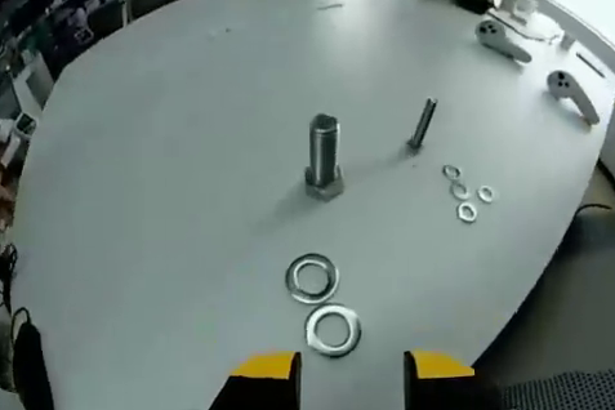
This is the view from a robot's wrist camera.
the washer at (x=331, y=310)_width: 3.6 cm
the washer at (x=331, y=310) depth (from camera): 17.8 cm
